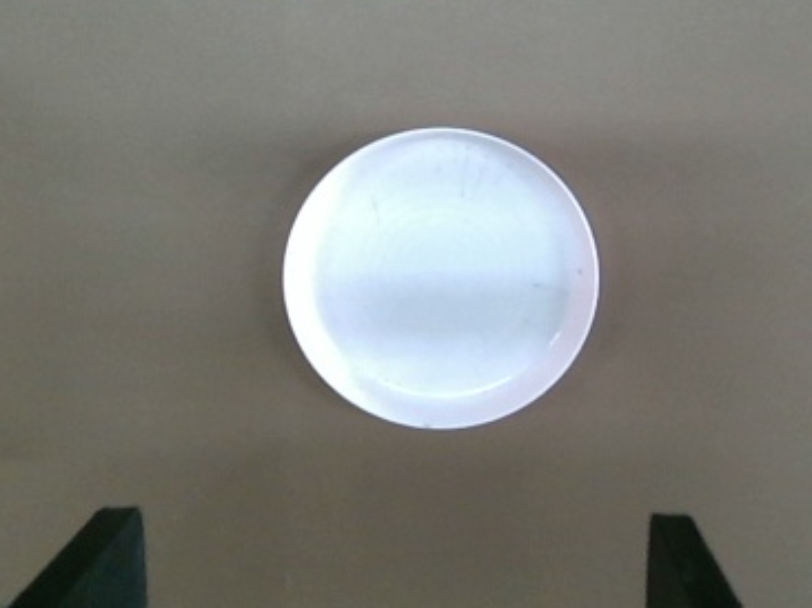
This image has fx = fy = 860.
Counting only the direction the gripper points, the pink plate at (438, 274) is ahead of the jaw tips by 35.6 cm.
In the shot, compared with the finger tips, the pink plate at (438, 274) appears higher.
